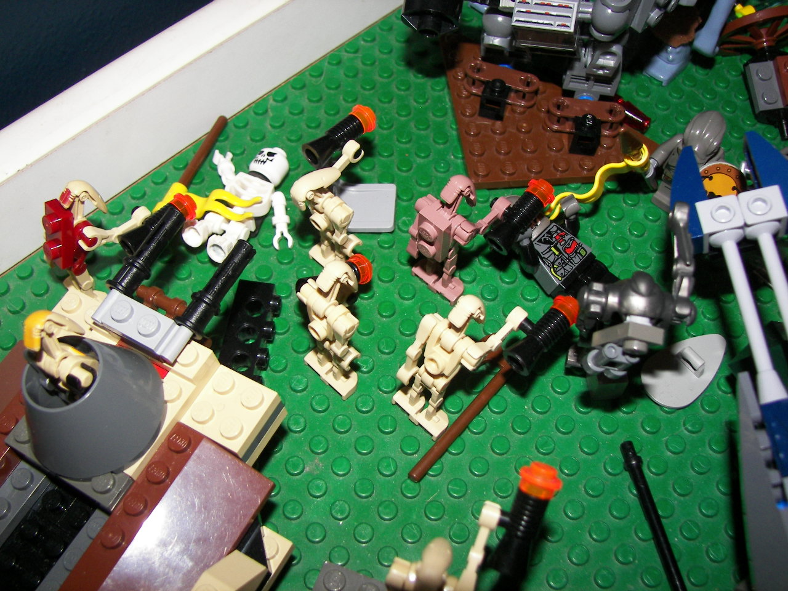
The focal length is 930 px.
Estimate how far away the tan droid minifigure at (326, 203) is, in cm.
24.6
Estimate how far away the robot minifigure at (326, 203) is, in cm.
24.6
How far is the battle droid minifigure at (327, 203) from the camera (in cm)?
24.6
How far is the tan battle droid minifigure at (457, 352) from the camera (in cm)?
22.6
